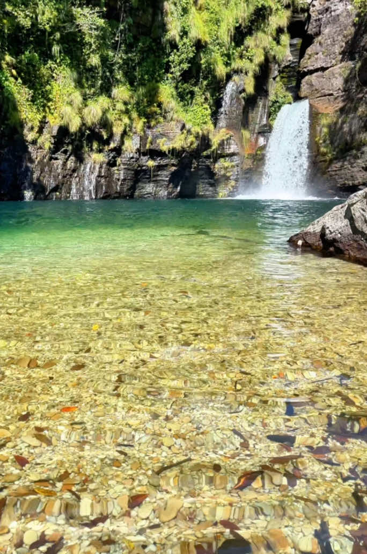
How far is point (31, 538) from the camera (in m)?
1.502
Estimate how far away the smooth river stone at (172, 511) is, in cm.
163.2
